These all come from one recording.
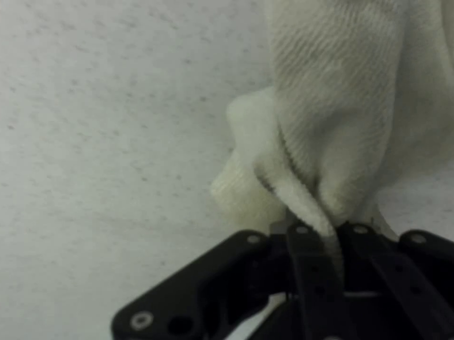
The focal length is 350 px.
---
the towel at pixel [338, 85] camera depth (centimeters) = 11.6
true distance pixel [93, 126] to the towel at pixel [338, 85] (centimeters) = 13.2
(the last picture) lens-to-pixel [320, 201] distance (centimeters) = 13.4
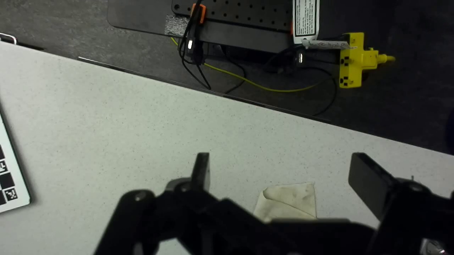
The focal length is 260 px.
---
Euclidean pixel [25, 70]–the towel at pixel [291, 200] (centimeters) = 61.8
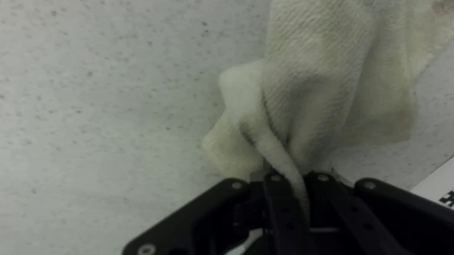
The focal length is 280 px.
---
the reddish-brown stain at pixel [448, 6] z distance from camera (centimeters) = 14.0
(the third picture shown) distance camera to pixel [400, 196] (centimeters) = 11.0
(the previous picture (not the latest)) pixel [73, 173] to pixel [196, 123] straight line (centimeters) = 29.6
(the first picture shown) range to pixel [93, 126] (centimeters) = 19.0
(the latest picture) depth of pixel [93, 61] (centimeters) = 15.9
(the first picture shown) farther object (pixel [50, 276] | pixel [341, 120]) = pixel [50, 276]
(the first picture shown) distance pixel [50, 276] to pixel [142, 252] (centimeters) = 7.8
